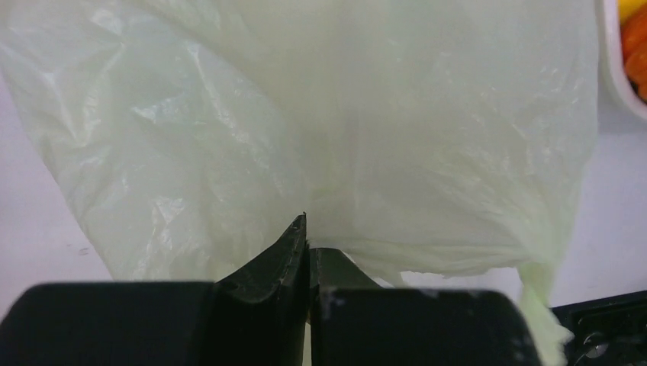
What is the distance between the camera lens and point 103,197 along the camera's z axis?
27.7 centimetres

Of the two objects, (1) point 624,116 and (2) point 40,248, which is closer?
(2) point 40,248

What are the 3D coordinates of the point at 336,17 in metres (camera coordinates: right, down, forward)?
(0.012, -0.140, 0.272)

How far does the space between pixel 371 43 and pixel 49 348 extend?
0.941 ft

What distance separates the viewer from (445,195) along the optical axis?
0.302m

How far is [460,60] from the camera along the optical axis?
28.0 cm

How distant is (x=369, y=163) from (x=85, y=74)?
0.801ft

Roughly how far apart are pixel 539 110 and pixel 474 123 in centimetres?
6.3

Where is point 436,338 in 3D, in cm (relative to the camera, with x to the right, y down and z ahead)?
(1.0, 1.4, 3.0)

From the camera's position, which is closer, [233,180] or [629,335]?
[233,180]

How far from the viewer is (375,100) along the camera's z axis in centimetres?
28.4

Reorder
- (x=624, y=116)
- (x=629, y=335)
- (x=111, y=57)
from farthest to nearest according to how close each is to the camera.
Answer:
(x=629, y=335), (x=624, y=116), (x=111, y=57)

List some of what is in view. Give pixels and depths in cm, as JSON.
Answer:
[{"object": "grocery bag", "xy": [320, 113], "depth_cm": 28.9}]

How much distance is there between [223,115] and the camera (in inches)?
10.95

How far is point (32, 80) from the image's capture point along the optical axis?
0.257 m

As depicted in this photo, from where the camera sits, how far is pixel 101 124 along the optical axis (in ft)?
0.886

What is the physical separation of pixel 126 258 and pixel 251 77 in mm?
188

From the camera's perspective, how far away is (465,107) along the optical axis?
290 mm
